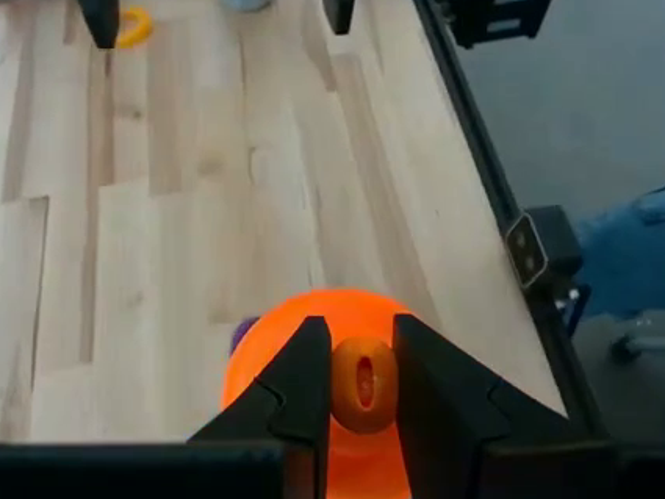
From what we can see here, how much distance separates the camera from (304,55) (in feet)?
1.606

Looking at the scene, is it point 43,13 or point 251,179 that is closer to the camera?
point 251,179

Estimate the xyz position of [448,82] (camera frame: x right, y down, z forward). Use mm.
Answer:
(106, -154, 469)

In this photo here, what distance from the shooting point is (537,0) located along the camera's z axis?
0.675 meters

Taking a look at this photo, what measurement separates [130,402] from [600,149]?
1481mm

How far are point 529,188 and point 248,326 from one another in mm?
1197

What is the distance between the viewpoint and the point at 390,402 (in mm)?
94

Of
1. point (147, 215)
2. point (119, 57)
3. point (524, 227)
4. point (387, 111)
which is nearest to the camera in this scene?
point (524, 227)

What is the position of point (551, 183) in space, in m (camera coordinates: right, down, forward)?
(0.596, -0.180, 1.399)

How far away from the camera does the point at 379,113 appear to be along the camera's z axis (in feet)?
1.493

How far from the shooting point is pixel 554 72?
158.2cm

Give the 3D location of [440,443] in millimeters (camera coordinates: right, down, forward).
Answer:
(15, 28, 73)

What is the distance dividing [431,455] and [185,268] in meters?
0.343

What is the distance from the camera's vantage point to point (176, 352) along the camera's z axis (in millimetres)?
364

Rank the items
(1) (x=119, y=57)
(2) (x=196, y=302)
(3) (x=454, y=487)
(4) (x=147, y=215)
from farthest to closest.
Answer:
(1) (x=119, y=57) > (4) (x=147, y=215) > (2) (x=196, y=302) > (3) (x=454, y=487)

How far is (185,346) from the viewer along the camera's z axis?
0.366m

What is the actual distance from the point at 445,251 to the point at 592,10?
172.0 centimetres

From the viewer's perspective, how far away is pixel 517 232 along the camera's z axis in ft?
1.186

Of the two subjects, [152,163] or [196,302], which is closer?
[196,302]

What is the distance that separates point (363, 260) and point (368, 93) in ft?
0.555

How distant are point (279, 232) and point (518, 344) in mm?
197

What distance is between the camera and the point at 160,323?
37.5 centimetres
